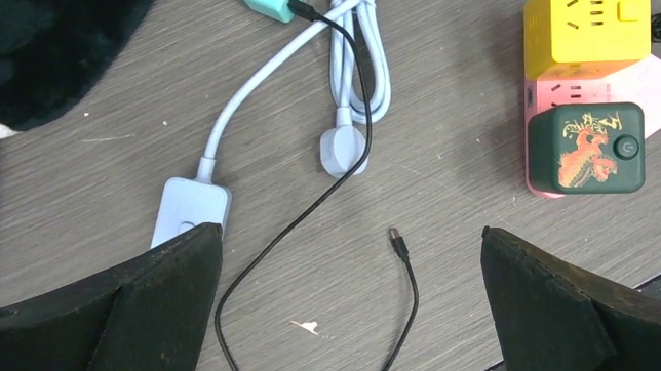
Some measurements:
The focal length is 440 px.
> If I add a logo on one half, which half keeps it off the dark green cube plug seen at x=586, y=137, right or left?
left
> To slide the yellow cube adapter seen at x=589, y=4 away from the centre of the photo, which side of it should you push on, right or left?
left
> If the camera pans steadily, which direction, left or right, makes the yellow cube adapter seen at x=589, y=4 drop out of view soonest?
left
